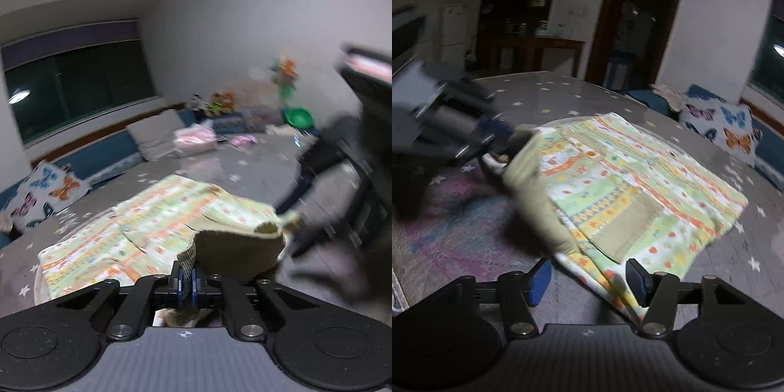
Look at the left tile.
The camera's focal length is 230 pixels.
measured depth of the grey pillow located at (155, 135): 2.102 m
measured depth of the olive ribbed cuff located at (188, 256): 0.134 m
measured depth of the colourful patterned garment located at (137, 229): 0.354 m
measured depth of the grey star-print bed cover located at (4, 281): 0.289 m
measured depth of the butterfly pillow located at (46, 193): 1.320 m
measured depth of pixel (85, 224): 0.424 m
